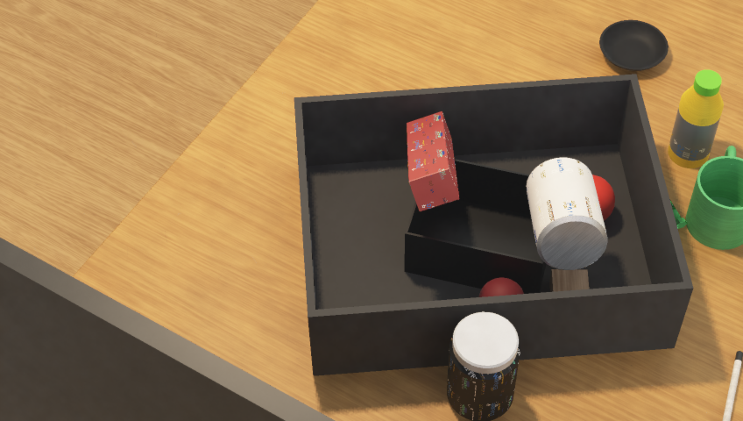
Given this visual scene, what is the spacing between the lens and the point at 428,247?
1.523 meters

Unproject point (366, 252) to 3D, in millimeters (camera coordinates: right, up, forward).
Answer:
(-6, -48, 1590)

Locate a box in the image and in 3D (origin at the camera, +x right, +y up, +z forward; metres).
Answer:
(431, 162), at (0.064, 0.051, 1.447)

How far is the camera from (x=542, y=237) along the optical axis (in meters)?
1.420

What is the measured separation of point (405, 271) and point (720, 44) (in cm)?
54.9

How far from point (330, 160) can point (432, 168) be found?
0.853 ft

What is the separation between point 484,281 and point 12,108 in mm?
1732

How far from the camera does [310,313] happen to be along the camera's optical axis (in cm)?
140.2

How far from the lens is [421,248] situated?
1527mm

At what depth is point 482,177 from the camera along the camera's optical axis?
5.199ft

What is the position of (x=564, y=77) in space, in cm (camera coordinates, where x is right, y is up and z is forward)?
(24.8, 17.0, 175.4)

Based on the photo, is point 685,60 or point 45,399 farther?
point 685,60

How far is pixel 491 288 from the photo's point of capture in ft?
4.919

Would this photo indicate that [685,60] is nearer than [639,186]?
No

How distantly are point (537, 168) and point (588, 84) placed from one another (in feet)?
0.520

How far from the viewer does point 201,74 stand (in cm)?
303.8

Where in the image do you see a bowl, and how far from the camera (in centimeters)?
[633,45], 178.1 centimeters

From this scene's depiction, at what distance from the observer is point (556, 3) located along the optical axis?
1.833 metres

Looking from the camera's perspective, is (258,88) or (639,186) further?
(258,88)
